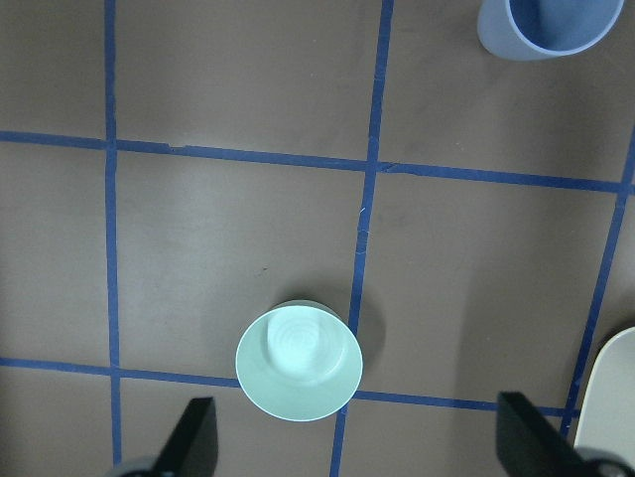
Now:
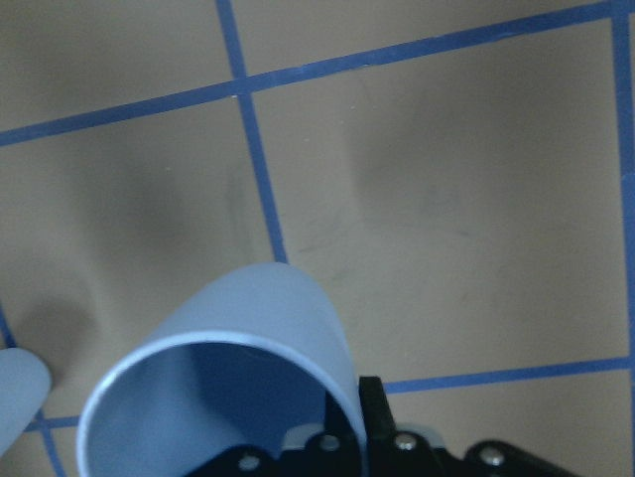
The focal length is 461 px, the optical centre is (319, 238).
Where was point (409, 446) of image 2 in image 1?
on the gripper
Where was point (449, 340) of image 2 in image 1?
[496, 137]
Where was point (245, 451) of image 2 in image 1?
on the gripper
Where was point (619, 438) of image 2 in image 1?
[596, 252]
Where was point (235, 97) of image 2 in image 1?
out of view
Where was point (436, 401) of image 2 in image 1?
[469, 190]
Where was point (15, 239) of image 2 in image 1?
out of view
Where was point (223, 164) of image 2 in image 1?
out of view
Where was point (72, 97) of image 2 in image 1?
out of view
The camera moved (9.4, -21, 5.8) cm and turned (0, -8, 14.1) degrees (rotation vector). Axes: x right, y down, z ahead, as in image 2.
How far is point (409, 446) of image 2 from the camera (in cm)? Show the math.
Match in image 1: it moves with the camera, so can't triangulate
Depth ≈ 11.1 cm
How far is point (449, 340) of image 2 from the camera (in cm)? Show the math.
Match in image 1: (496, 137)
Lens distortion: small
Without the rotation = (496, 137) rotated by (0, 8, -14.1) degrees = (541, 80)
Disparity in y = 80 - 340 = -260 px
Pixels from centre = 80 - 238 = -158 px
Depth = (focal length · move down - pixels from centre · move ahead) / disparity = (461 · (-21) - (-158) · 5.8) / (-260) = (-9681 - (-916.4)) / (-260) = -8764.6 / (-260) = 33.7 cm
